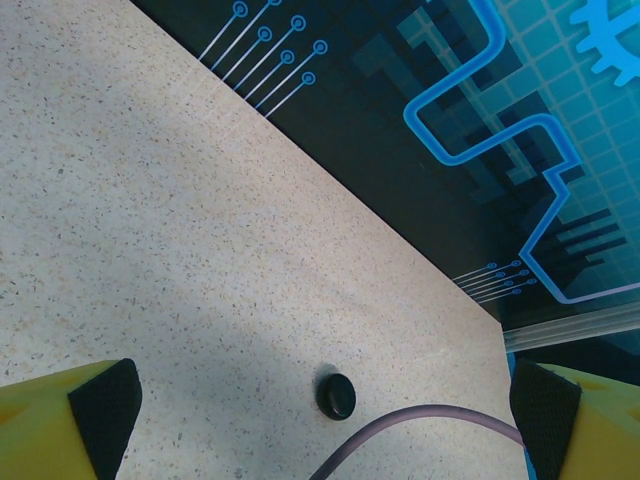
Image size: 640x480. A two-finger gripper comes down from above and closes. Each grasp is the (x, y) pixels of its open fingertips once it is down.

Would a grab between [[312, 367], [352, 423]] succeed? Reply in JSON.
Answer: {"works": true}

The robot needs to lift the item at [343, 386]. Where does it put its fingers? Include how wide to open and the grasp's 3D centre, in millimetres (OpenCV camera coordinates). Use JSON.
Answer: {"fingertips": [[327, 365], [337, 431]], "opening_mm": 69, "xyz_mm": [13, 176, 431]}

